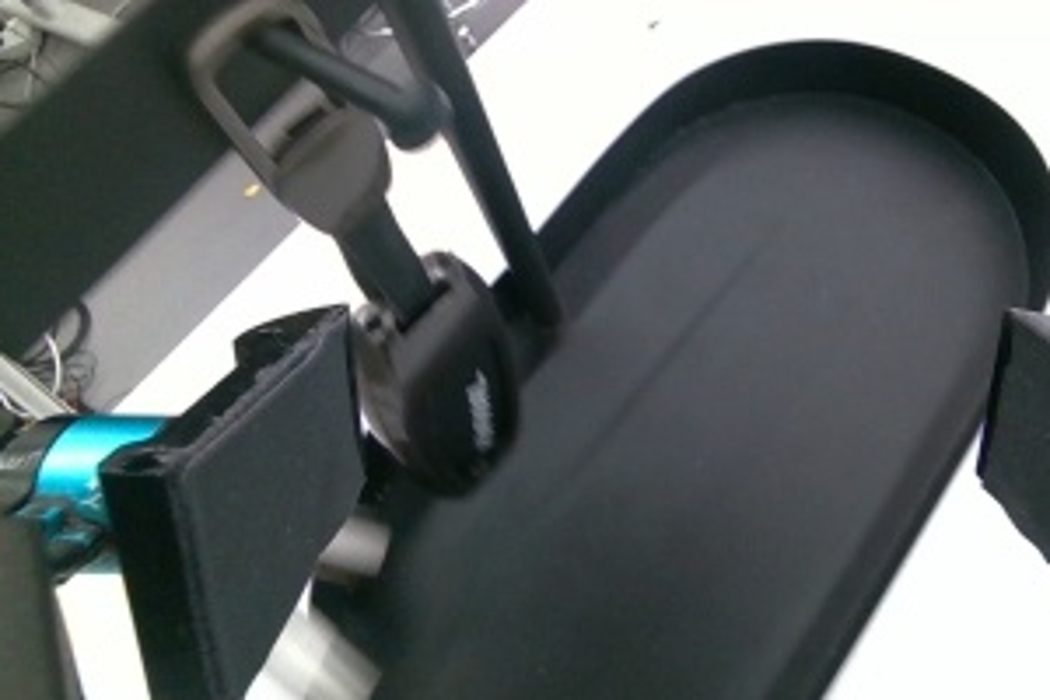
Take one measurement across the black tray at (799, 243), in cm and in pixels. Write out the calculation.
True size ≈ 13.2 cm
Edges: (561, 340), (900, 551)
Size in the image = sqrt((900 - 561)^2 + (551 - 340)^2) = 399 px
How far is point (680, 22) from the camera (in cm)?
33.9
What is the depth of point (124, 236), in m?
0.109
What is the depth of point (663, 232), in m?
0.293
